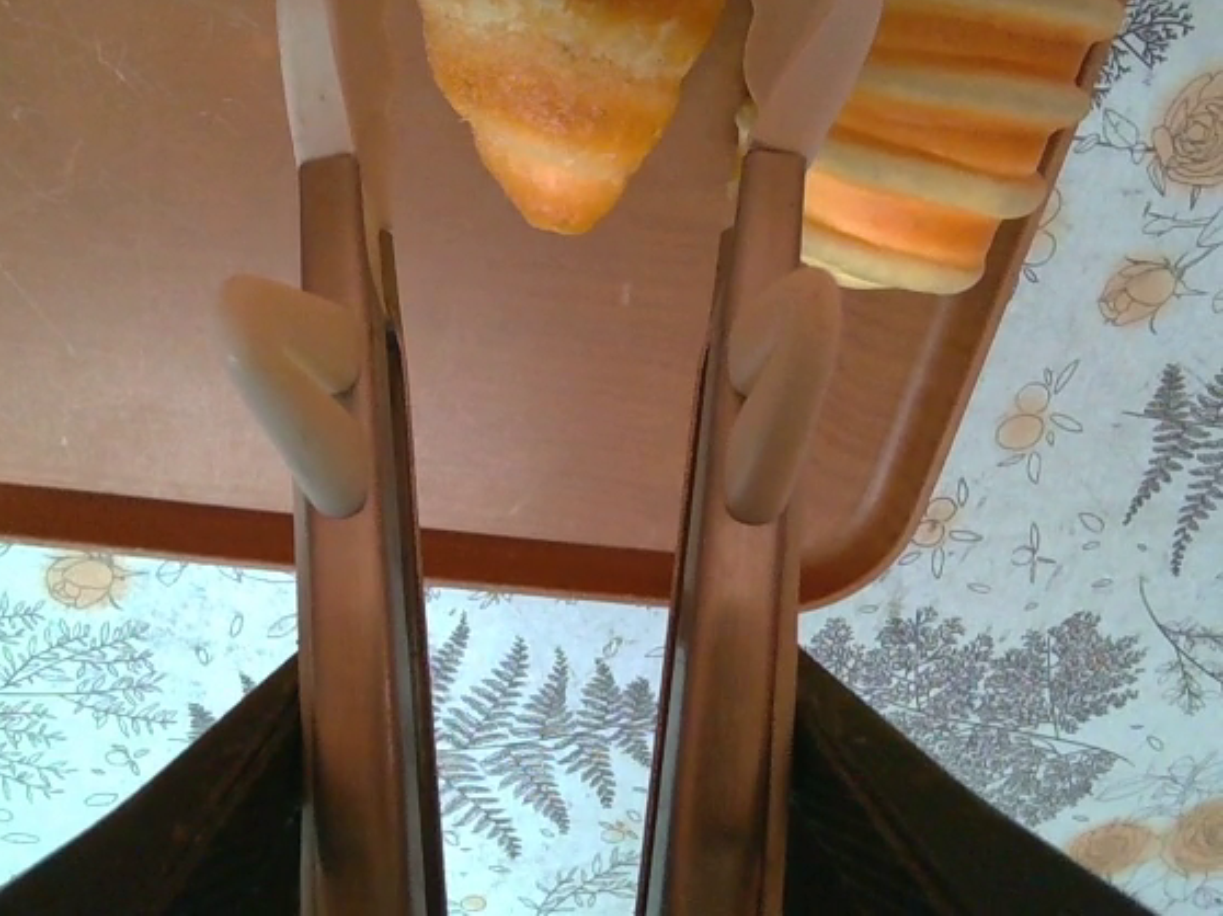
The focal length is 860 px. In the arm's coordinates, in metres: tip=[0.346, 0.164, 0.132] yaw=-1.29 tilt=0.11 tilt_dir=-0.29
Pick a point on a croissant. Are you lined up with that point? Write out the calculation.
Croissant: pixel (564, 62)
Spot straight below the gripper: (506, 353)
Offset right in the picture ~ 0.009 m
Offset up in the picture ~ 0.065 m
Picture right, in the arm's axes = (cos(yaw), sin(yaw)) = (cos(-1.29), sin(-1.29)) = (0.277, -0.961)
Picture up, in the arm's axes = (-sin(yaw), cos(yaw)) = (0.961, 0.277)
Move = offset right * picture right + offset up * picture up = 0.009 * (0.277, -0.961) + 0.065 * (0.961, 0.277) = (0.065, 0.009) m
Goal = tip + move = (0.346, 0.164) + (0.065, 0.009) = (0.411, 0.173) m
Distance to move = sqrt(0.065**2 + 0.009**2) = 0.066 m
Lined up (within 0.02 m)? 0.066 >= 0.02, so no
